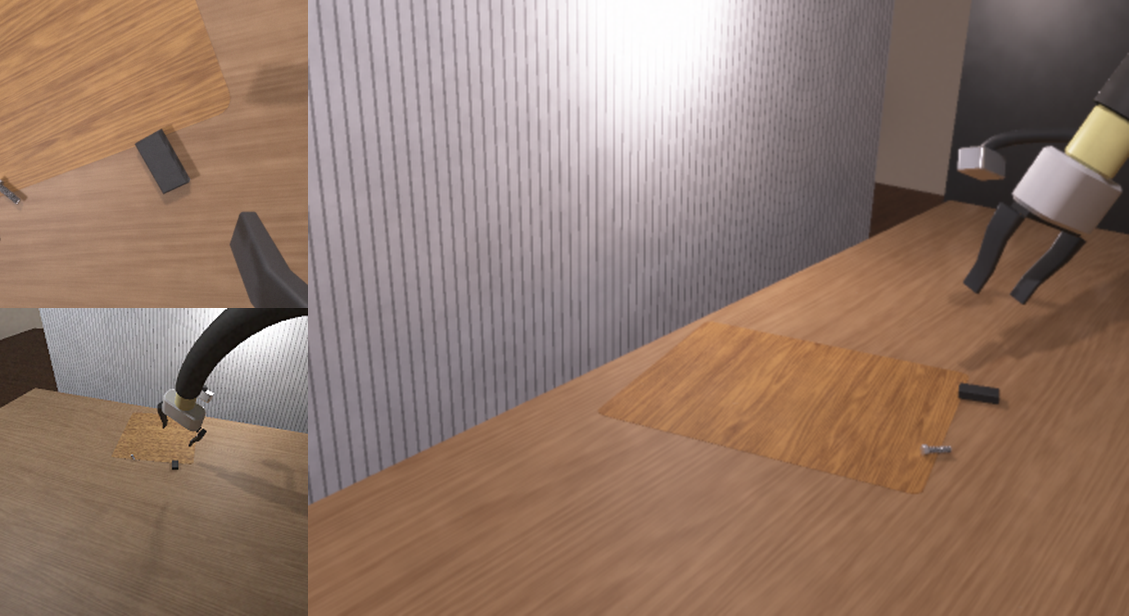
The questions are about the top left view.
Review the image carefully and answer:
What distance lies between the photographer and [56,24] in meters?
0.215

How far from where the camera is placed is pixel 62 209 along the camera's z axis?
25.0 cm

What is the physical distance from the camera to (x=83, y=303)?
0.268 m

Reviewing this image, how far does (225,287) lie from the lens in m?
0.233

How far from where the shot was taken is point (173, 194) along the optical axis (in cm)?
22.5
